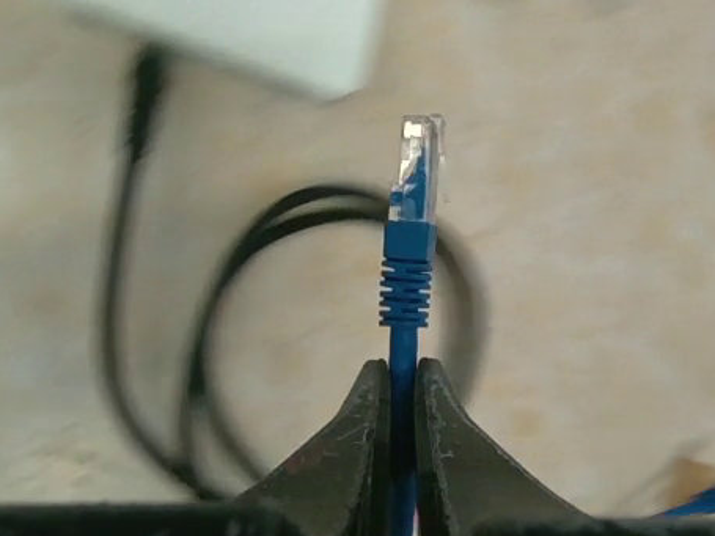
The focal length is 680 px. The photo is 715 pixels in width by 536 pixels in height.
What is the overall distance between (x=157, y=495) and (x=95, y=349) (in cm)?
5.3

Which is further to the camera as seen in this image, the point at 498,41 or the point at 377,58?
the point at 498,41

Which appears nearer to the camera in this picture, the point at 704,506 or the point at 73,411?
the point at 73,411

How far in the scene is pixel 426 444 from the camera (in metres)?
0.10

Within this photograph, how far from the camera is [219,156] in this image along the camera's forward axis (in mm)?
239

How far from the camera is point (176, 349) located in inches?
9.28

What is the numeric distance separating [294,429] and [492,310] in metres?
0.10

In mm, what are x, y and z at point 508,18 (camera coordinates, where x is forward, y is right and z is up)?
(294, 66, 109)

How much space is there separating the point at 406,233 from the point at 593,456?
24.9 centimetres

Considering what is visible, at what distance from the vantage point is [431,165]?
13.8 centimetres

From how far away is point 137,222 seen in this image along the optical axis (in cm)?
22.8

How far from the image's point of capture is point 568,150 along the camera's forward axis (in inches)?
12.36

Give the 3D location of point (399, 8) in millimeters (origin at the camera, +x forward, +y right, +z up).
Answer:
(268, 17, 102)

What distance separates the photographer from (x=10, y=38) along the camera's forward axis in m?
0.21

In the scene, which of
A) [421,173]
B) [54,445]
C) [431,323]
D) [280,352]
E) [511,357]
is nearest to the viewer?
[421,173]

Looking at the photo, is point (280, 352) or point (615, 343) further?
point (615, 343)

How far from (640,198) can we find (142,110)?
0.25 m

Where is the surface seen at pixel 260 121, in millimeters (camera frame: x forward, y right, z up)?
(245, -34, 51)

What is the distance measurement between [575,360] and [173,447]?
7.51 inches

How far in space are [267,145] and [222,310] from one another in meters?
0.06

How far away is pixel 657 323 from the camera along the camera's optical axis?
0.35 m

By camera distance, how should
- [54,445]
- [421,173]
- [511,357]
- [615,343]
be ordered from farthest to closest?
[615,343] → [511,357] → [54,445] → [421,173]

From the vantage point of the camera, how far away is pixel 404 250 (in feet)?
0.44
